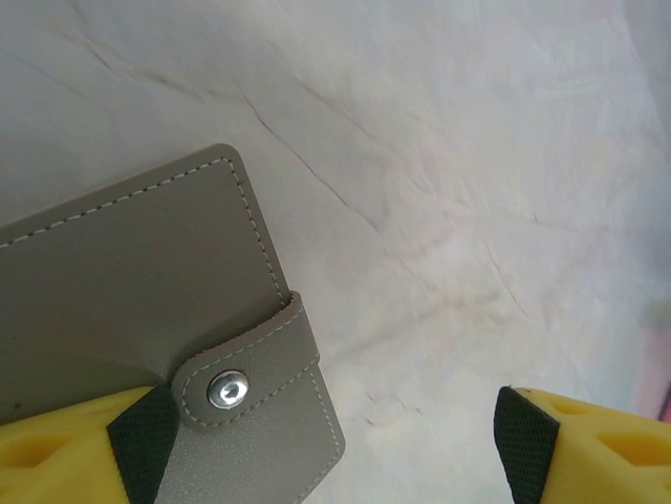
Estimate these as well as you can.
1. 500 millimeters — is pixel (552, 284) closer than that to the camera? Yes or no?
yes
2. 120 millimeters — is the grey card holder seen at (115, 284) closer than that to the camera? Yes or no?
yes
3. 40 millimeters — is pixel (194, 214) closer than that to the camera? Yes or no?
no
